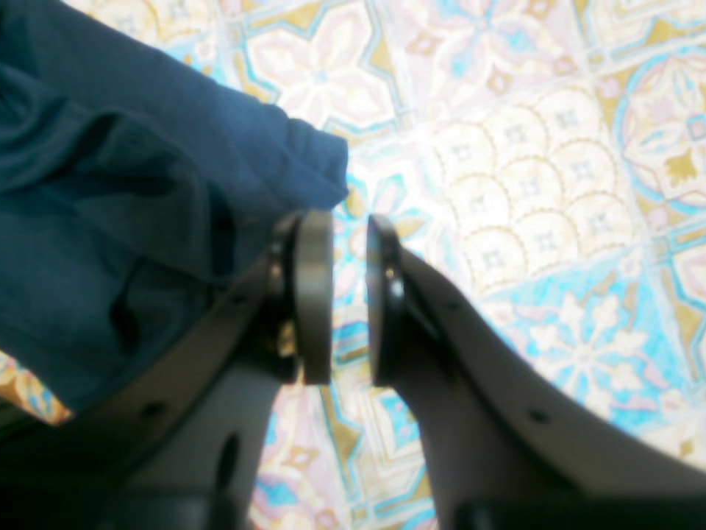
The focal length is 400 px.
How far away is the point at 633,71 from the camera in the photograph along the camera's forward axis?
212 mm

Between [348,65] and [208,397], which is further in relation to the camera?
[348,65]

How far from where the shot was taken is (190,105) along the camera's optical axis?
0.199 m

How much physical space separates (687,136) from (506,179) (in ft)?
0.321

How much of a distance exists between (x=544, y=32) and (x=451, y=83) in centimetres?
5.6

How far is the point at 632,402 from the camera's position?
0.206 meters

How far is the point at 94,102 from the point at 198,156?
0.060 meters

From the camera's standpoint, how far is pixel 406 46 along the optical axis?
20.9 centimetres

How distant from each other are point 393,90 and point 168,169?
0.119 m

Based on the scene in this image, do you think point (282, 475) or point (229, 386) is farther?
point (282, 475)

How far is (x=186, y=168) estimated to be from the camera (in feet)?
0.623

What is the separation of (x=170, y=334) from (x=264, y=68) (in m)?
0.142

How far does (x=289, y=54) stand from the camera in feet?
0.678

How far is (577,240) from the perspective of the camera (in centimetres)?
20.8

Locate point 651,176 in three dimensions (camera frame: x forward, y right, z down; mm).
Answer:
(211, 153, -46)

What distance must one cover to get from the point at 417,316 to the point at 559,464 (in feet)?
0.132

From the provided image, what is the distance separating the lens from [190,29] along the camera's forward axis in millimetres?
205

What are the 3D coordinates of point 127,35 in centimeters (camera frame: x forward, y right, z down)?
(19.9, -11.4, -11.5)

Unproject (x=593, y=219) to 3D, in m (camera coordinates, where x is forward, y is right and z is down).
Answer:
(0.209, 0.122, -0.023)

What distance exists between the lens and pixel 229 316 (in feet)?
0.261
